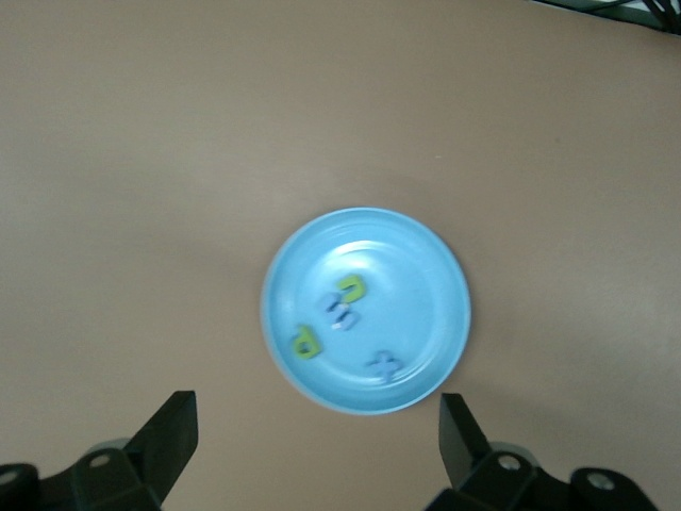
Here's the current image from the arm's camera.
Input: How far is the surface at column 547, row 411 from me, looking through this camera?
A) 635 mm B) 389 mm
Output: B
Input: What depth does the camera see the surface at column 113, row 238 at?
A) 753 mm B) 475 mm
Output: B
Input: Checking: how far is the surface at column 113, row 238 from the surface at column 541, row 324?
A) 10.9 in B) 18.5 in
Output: B
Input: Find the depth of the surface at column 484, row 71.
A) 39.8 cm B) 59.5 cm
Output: A
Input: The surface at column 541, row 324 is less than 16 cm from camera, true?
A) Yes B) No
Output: B
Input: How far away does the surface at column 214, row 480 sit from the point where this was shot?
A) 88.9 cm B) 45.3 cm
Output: B
